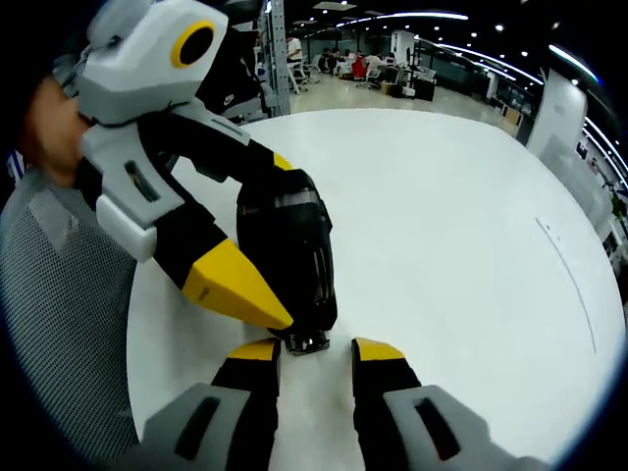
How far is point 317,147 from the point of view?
0.961 ft

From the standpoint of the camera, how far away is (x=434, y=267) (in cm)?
16.0

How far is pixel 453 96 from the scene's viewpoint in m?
3.58

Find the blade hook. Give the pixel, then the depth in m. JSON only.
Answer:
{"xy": [306, 341], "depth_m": 0.110}

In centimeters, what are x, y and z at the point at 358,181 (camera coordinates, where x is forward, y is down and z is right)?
(23.5, -7.4, 5.0)

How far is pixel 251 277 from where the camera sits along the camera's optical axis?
0.260 feet

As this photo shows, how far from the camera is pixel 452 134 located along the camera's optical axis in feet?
1.18

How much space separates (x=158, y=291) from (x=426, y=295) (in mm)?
240

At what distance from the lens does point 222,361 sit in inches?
4.71

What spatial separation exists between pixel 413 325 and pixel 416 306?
1.5 cm

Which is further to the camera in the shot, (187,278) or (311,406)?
(311,406)

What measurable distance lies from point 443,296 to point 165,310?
23.9 cm

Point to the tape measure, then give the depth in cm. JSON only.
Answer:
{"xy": [287, 240], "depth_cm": 9.0}

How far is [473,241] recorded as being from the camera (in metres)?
0.17

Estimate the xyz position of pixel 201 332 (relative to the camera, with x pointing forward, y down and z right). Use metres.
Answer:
(0.133, 0.069, -0.090)

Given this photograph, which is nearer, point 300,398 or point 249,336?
point 300,398

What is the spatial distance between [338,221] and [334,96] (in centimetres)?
388.1

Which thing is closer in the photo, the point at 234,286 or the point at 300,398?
the point at 234,286

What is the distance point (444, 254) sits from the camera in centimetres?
16.7
